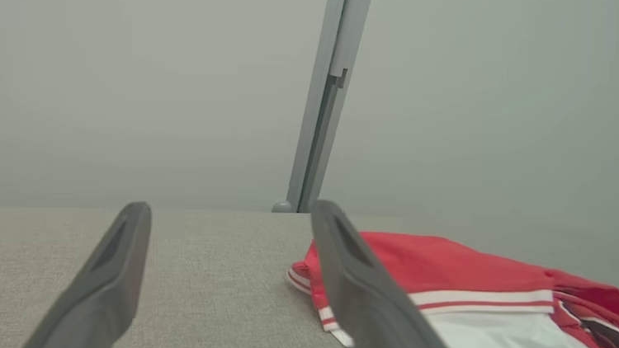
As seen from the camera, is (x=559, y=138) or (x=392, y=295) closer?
(x=392, y=295)

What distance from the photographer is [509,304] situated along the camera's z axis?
30.4cm

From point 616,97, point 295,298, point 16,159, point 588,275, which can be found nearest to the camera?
point 295,298

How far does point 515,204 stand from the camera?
986 millimetres

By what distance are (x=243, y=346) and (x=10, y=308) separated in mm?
159

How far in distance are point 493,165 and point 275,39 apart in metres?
0.547

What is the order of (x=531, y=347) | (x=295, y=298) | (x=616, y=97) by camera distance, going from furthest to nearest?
(x=616, y=97) → (x=295, y=298) → (x=531, y=347)

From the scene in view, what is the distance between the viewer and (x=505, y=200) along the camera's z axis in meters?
0.971

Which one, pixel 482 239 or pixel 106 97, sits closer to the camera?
pixel 482 239

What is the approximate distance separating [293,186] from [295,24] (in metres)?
0.294

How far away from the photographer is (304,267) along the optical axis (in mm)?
312

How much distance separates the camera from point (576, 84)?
0.894m

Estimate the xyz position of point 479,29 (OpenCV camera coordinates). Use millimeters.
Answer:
(298, -258, 780)

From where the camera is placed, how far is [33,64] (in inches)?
20.89

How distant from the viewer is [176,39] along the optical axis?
0.598m

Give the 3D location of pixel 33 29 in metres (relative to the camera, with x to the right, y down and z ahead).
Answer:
(-0.385, -0.207, 0.514)

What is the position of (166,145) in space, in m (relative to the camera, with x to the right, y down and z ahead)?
(-0.238, -0.049, 0.655)

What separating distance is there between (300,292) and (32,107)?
503 mm

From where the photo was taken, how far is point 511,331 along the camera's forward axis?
11.44 inches

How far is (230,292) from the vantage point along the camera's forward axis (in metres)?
0.310

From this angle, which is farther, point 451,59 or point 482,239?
point 451,59

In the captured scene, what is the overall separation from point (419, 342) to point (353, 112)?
2.363 ft

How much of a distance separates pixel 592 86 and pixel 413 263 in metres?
0.795
